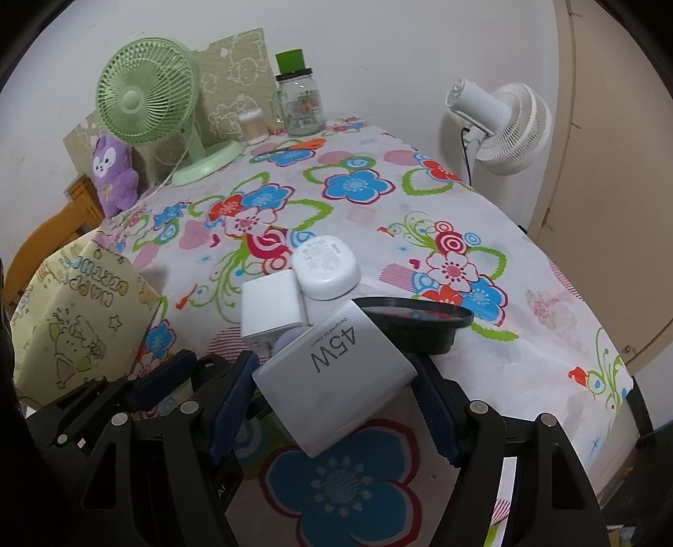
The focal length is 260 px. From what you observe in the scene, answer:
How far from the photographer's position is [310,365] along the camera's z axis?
0.102 m

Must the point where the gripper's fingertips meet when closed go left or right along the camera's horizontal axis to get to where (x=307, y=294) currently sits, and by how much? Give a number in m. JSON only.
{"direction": "left", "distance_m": 0.020}

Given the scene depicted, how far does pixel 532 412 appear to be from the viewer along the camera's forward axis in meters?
0.104

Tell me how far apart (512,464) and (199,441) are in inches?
5.85

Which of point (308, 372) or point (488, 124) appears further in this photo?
point (488, 124)

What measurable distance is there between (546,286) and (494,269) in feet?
0.162

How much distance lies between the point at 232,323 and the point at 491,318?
0.184 meters

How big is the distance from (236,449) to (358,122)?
574 millimetres

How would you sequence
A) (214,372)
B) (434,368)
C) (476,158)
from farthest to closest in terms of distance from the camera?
1. (476,158)
2. (214,372)
3. (434,368)

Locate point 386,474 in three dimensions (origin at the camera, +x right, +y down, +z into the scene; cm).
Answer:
(2.6, 9.5, 10.5)

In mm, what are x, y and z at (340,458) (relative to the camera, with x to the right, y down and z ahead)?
(3, 89, 115)

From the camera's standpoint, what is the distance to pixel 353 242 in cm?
21.7

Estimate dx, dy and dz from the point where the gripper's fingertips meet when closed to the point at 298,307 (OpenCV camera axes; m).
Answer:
(-0.023, -0.025, 0.025)

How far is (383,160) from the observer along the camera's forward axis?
31.9cm

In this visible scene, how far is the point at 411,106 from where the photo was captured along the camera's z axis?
1.853 feet

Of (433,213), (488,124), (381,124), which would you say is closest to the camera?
(433,213)

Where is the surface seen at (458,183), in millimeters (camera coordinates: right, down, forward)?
(144, -122, 260)

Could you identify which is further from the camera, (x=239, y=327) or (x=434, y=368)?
(x=239, y=327)

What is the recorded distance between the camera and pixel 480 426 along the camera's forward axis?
0.201 feet

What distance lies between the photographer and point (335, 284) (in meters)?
0.173

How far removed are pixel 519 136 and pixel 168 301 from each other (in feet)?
2.318

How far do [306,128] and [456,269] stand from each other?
0.417 meters

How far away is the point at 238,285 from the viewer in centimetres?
20.8

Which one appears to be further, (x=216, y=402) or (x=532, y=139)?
(x=532, y=139)

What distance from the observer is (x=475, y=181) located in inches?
31.91

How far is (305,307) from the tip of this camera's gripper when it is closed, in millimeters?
61

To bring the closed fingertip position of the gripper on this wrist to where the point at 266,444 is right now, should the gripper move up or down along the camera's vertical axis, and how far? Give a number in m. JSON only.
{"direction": "down", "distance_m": 0.052}
